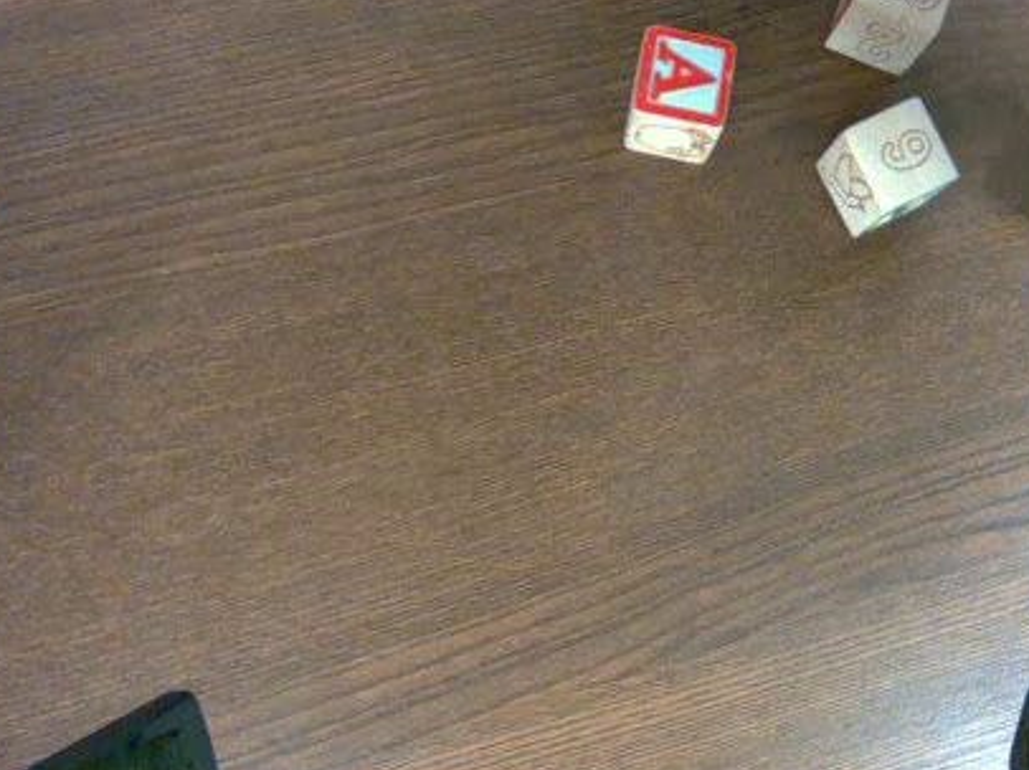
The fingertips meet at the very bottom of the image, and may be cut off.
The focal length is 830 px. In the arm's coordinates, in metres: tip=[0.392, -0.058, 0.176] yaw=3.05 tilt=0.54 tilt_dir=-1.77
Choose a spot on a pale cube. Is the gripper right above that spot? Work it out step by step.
Pale cube: pixel (888, 168)
Spot straight below the gripper: (577, 588)
Error right in the picture ≈ 0.098 m
Error up in the picture ≈ 0.139 m
Picture right, in the arm's axes = (cos(yaw), sin(yaw)) = (cos(3.05), sin(3.05)) = (-0.996, 0.091)
Picture up, in the arm's axes = (-sin(yaw), cos(yaw)) = (-0.091, -0.996)
Move = error right · picture right + error up · picture up = 0.098 · (-0.996, 0.091) + 0.139 · (-0.091, -0.996) = (-0.110, -0.130) m
New position = tip + move = (0.392, -0.058) + (-0.110, -0.130) = (0.282, -0.188) m
Distance to move = √((-0.110)² + (-0.130)²) = 0.170 m
Lined up (within 0.02 m)? 0.170 ≥ 0.02, so no
